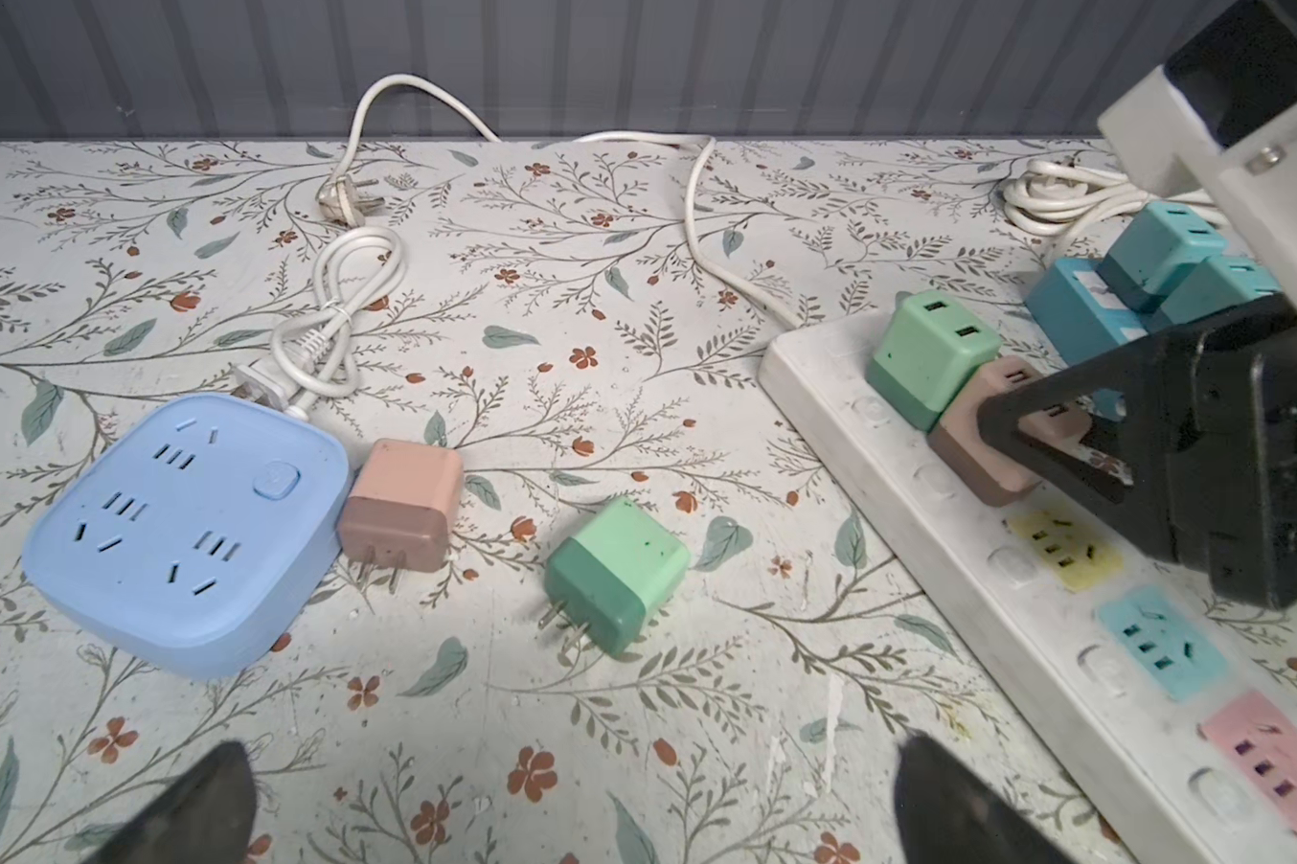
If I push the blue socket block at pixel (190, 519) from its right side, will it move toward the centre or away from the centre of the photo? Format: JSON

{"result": "away from the centre"}

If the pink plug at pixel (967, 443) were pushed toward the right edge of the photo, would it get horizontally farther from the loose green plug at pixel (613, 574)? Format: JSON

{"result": "yes"}

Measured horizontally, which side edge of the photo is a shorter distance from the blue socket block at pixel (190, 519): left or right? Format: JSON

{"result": "left"}

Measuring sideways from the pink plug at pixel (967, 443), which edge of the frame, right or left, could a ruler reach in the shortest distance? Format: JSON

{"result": "right"}

